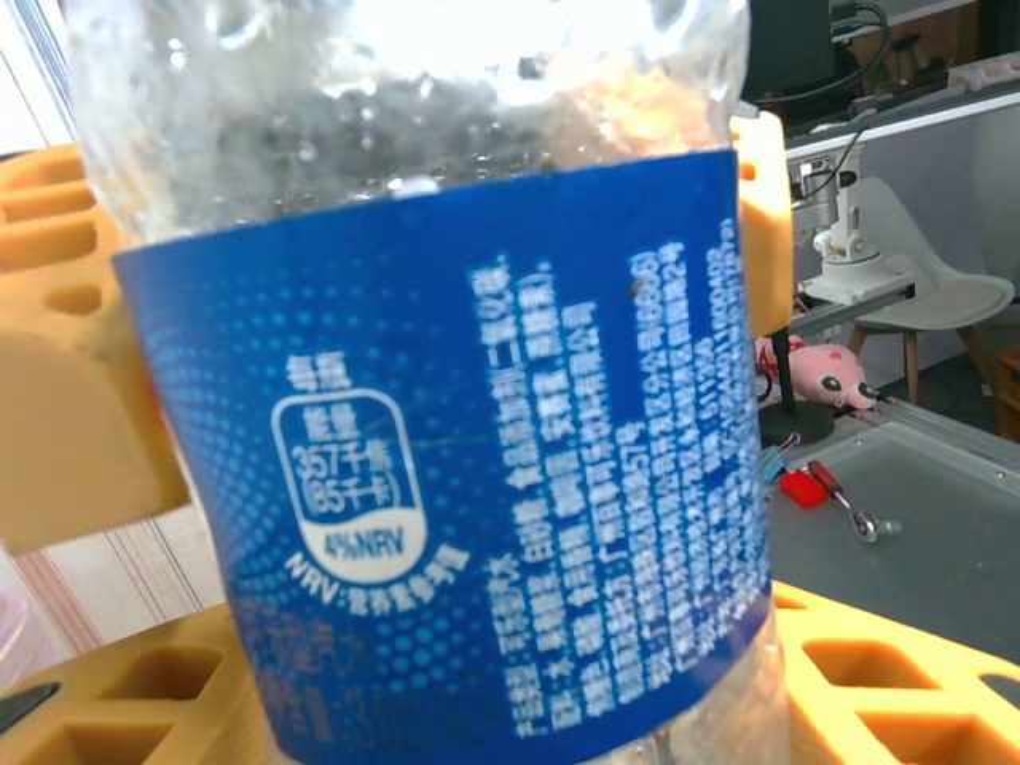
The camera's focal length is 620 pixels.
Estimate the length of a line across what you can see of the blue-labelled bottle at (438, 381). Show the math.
Real size ≈ 5.4 cm
Edges: (161, 397), (750, 364)
Size in pixels = √((750 − 161)² + (397 − 364)²) = 590 px
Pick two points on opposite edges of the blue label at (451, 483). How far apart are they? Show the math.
Real size ≈ 5.2 cm
Edges: (209, 517), (756, 441)
Size in pixels = √((756 − 209)² + (517 − 441)²) = 552 px
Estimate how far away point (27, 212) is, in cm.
7.3
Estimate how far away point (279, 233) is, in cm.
4.7
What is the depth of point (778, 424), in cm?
87.5
